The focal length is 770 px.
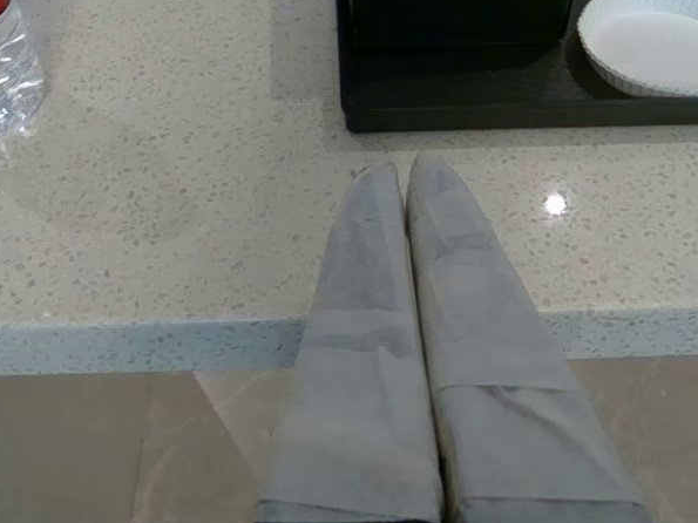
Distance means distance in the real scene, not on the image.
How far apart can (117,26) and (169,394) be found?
37.28 inches

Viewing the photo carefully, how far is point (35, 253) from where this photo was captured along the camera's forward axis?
1.073 ft

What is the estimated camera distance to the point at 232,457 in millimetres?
1232

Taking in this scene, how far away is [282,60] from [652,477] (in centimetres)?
101.2

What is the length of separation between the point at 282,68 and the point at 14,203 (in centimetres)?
15.5

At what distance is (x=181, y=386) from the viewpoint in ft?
4.271

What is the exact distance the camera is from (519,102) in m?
0.388

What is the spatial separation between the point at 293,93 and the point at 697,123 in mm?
206

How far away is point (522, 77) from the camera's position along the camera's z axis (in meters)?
0.399

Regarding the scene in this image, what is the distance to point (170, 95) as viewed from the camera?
0.392 metres

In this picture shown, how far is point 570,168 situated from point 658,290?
0.075 meters

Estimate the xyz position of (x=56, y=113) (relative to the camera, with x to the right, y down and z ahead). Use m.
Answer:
(-0.150, -0.077, 0.383)

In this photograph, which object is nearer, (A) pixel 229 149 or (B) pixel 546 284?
(B) pixel 546 284

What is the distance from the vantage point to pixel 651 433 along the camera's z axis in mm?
1221

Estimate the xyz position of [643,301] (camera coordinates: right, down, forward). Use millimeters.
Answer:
(121, 16, 314)

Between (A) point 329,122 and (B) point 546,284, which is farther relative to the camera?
(A) point 329,122

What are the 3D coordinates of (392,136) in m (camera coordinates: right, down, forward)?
(0.022, -0.063, 0.374)

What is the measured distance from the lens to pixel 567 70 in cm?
40.2

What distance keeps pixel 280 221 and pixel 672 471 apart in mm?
1051

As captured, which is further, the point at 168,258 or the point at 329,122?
the point at 329,122

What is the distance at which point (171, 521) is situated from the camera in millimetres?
1171
